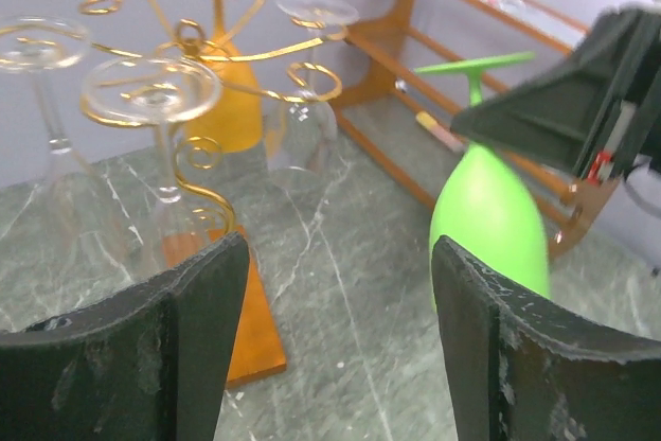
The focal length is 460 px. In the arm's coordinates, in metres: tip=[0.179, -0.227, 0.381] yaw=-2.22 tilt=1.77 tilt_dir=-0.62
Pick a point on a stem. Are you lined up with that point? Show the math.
Stem: at (57, 141)
Spot straight below the gripper: below the image
Gap right in the image ≈ -0.194 m
Gap up in the image ≈ 0.164 m
Image right, in the arm's axes = (cos(yaw), sin(yaw)) = (cos(-2.22), sin(-2.22)) = (-0.605, -0.797)
Image up, in the arm's axes = (-sin(yaw), cos(yaw)) = (0.797, -0.605)
Move = gap right * image right + gap up * image up = -0.194 * (-0.605, -0.797) + 0.164 * (0.797, -0.605) = (0.248, 0.055) m
Goal = tip + move = (0.179, -0.227) + (0.248, 0.055) = (0.427, -0.172) m
Length of the move = sqrt(0.248^2 + 0.055^2) = 0.254 m
Lined up (within 0.02 m)? 0.254 >= 0.02, so no
